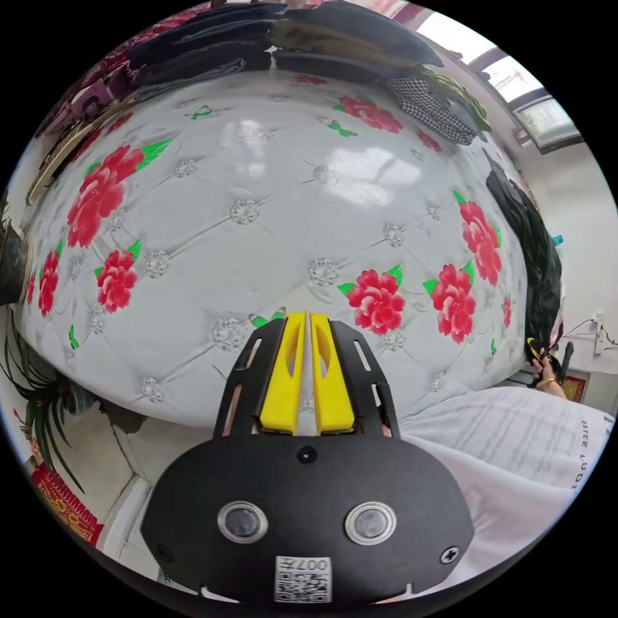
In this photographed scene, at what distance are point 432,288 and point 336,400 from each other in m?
0.229

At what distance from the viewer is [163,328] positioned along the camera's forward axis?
0.145m

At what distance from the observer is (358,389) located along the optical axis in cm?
7.3

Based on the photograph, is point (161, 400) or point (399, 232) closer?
point (161, 400)

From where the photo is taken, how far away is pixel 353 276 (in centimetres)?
19.2

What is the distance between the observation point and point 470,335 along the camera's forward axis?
236mm

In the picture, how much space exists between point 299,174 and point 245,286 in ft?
0.485

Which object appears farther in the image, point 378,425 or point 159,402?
point 159,402

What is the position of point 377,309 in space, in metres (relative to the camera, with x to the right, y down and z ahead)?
(0.075, -0.006, 0.197)

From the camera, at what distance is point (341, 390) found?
0.073 meters

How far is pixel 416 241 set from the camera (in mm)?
213

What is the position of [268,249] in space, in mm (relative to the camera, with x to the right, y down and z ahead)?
(-42, -65, 172)

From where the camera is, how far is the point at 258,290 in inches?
6.67

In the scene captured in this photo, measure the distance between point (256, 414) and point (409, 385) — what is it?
8.37 inches

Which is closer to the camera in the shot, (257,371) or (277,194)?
(257,371)

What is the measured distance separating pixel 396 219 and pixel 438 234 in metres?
0.084

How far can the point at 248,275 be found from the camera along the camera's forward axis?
167 mm

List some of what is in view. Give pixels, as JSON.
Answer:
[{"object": "white sleeve", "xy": [514, 444]}]
